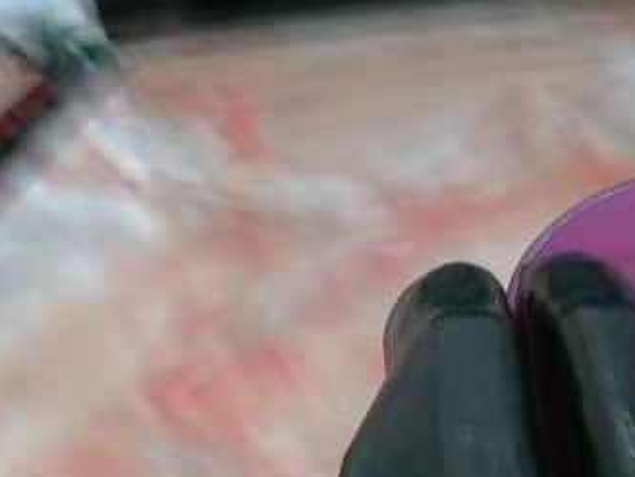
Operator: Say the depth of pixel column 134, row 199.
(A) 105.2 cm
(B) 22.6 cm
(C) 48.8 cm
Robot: C
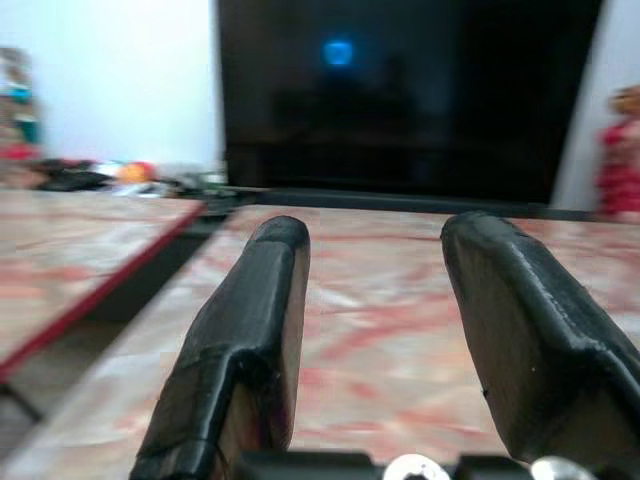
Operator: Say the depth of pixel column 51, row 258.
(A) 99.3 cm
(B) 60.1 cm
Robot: B
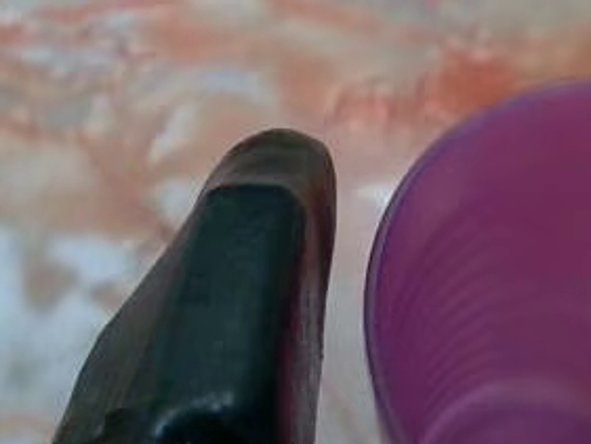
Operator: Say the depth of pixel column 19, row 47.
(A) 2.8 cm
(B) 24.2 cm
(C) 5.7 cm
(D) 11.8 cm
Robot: B
